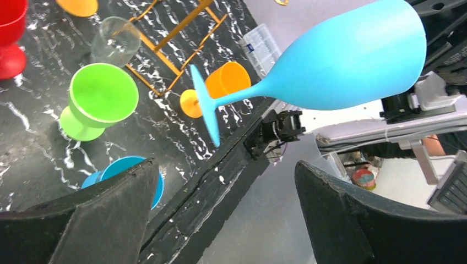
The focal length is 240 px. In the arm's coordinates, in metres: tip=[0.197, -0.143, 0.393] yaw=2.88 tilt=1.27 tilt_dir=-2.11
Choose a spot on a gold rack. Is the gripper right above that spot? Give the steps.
Gold rack: pixel (193, 15)
Spot straight below the gripper: (88, 188)
Gap right in the picture ≈ 0.077 m
Gap up in the picture ≈ 0.284 m
Picture right, in the arm's axes = (cos(yaw), sin(yaw)) = (cos(2.88), sin(2.88)) = (-0.966, 0.259)
Picture up, in the arm's axes = (-sin(yaw), cos(yaw)) = (-0.259, -0.966)
Move = gap right × picture right + gap up × picture up = 0.077 × (-0.966, 0.259) + 0.284 × (-0.259, -0.966) = (-0.148, -0.254) m
Target = tip + move = (0.197, -0.143) + (-0.148, -0.254) = (0.049, -0.397) m
Distance to move = √((-0.148)² + (-0.254)²) = 0.294 m
Lined up (within 0.02 m)? 0.294 ≥ 0.02, so no
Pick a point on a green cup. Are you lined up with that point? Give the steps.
Green cup: pixel (102, 95)
Spot straight below the gripper: (88, 188)
Gap right in the picture ≈ -0.023 m, ignoring height (the point only appears right of the landing spot because of the viewpoint)
Gap up in the picture ≈ 0.135 m
Picture right, in the arm's axes = (cos(yaw), sin(yaw)) = (cos(2.88), sin(2.88)) = (-0.966, 0.259)
Picture up, in the arm's axes = (-sin(yaw), cos(yaw)) = (-0.259, -0.966)
Move = gap right × picture right + gap up × picture up = -0.023 × (-0.966, 0.259) + 0.135 × (-0.259, -0.966) = (-0.013, -0.136) m
Target = tip + move = (0.197, -0.143) + (-0.013, -0.136) = (0.184, -0.279) m
Distance to move = √((-0.013)² + (-0.136)²) = 0.137 m
Lined up (within 0.02 m)? 0.137 ≥ 0.02, so no
